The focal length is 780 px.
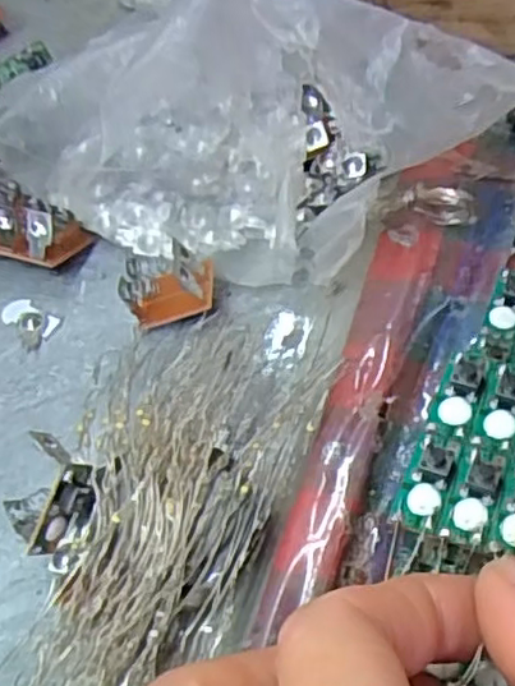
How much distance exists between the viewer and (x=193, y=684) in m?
0.110

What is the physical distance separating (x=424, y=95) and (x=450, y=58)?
0.012 metres

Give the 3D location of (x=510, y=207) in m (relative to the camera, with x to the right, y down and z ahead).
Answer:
(0.076, -0.039, 0.236)

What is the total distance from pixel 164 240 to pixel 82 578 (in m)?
0.110

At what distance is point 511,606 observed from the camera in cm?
11.1

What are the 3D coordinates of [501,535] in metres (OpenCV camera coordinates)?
(0.046, 0.036, 0.138)

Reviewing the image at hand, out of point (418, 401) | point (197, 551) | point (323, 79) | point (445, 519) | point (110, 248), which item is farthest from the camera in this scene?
point (110, 248)

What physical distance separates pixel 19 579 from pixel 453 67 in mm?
169

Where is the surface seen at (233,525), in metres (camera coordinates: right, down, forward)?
(-0.005, 0.040, 0.168)

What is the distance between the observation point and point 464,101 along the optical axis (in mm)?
218

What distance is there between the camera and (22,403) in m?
0.210

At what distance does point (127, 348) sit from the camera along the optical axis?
21.9cm

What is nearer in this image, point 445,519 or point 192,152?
point 445,519

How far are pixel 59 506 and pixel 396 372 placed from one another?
8.7 centimetres

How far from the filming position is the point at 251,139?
247mm

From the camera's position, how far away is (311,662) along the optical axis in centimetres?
9.7

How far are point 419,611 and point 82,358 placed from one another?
0.428ft

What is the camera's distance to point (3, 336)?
0.226 meters

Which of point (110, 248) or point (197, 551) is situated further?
point (110, 248)

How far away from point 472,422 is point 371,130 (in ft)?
0.306

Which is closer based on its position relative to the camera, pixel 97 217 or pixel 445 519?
pixel 445 519

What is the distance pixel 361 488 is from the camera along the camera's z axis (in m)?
0.176

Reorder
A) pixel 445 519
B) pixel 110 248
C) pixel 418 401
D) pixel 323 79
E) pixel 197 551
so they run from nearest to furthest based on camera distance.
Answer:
1. pixel 445 519
2. pixel 197 551
3. pixel 418 401
4. pixel 323 79
5. pixel 110 248
